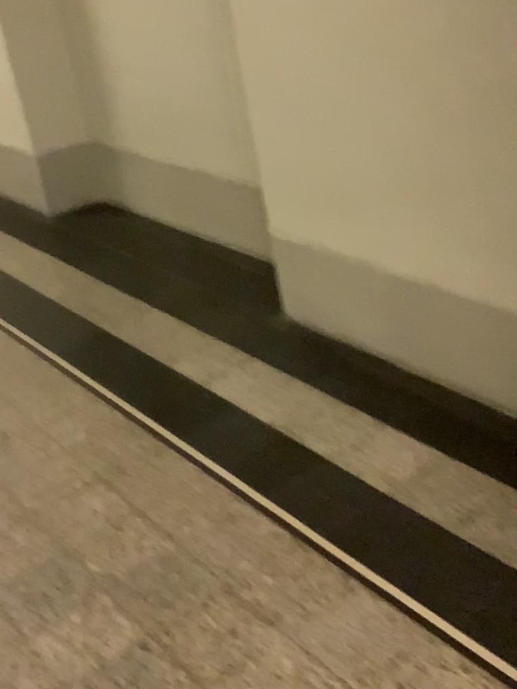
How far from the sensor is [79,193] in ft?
16.0

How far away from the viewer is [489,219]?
255 centimetres

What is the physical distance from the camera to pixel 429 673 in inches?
81.4

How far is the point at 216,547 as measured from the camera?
2.50 m

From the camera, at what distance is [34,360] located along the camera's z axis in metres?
3.54

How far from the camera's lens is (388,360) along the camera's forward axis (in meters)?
3.12

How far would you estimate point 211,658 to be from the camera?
86.2 inches

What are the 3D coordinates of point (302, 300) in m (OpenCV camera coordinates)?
(0.14, -0.14, 3.36)

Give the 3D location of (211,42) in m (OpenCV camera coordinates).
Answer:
(-0.16, -1.04, 3.63)

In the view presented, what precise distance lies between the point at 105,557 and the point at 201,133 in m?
1.88

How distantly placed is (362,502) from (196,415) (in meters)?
0.65

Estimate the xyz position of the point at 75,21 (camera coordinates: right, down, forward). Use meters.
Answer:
(-0.79, -1.40, 4.55)

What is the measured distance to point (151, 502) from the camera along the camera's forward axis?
270cm

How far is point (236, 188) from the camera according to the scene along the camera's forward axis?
3.86m
